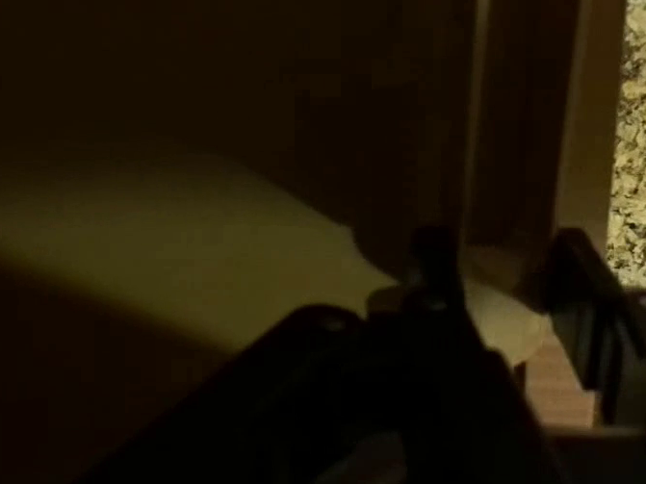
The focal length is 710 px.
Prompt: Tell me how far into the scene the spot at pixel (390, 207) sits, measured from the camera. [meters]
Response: About 0.177 m.

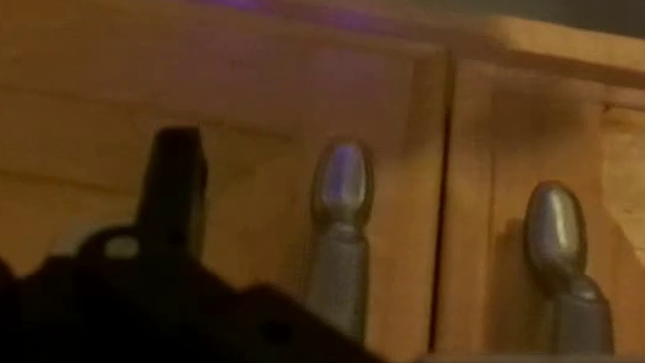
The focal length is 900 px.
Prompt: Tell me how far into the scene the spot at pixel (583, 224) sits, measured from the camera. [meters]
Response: About 0.231 m.

